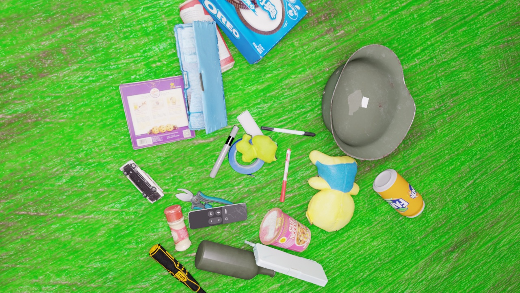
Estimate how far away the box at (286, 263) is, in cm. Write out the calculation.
Opposite edges: (244, 241), (326, 283)
Real size ≈ 23.2 cm
Apparent size = √((326 - 244)² + (283 - 241)²) = 92 px
Focal length ≈ 370 px
Depth = focal length × real size / apparent size = 370 × 23.2 / 92 = 93.3 cm
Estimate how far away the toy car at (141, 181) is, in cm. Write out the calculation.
Opposite edges: (126, 162), (158, 199)
Real size ≈ 11.3 cm
Apparent size = √((158 - 126)² + (199 - 162)²) = 49 px
Depth = focal length × real size / apparent size = 370 × 11.3 / 49 = 85.3 cm
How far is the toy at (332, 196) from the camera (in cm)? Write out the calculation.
Opposite edges: (335, 156), (330, 231)
Real size ≈ 20.1 cm
Apparent size = √((335 - 330)² + (231 - 156)²) = 75 px
Depth = focal length × real size / apparent size = 370 × 20.1 / 75 = 99.2 cm
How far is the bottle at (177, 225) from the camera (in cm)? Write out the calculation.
Opposite edges: (171, 205), (185, 250)
Real size ≈ 11.3 cm
Apparent size = √((185 - 171)² + (250 - 205)²) = 47 px
Depth = focal length × real size / apparent size = 370 × 11.3 / 47 = 89.0 cm
